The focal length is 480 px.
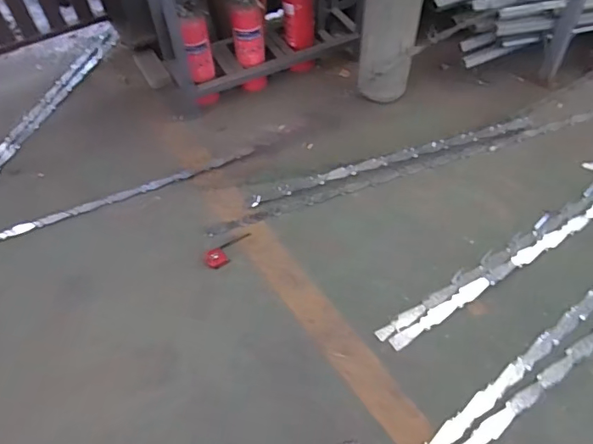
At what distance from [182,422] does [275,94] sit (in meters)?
1.310

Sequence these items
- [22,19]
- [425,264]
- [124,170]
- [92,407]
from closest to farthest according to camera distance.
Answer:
[92,407], [425,264], [124,170], [22,19]

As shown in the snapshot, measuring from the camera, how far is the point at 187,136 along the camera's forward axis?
1860 millimetres

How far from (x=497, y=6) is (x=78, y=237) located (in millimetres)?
1725

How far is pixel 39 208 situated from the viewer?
1.721m

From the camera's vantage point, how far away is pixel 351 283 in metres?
1.557

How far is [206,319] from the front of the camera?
4.664 ft

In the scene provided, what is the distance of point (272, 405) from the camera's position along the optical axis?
1.318 meters

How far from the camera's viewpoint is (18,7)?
1.986 m

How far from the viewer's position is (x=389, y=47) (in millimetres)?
1770

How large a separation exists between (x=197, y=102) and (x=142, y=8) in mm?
414

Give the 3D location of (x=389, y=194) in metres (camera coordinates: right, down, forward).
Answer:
(0.334, -0.099, 1.704)

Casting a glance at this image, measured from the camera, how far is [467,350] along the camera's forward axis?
4.504 feet

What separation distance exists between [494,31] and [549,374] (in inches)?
49.07

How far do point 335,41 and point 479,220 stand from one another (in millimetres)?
1016

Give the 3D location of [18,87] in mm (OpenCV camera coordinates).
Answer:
(-1182, -571, 2021)

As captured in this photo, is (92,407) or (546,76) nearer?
(92,407)

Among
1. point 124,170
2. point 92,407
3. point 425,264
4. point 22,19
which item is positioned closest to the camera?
point 92,407

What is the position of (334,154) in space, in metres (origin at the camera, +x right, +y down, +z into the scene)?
(0.143, -0.253, 1.787)

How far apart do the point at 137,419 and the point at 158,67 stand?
140.2 cm

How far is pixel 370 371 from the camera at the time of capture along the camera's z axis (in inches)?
52.95

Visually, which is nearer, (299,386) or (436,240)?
(299,386)

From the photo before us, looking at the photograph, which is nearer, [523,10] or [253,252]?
[253,252]
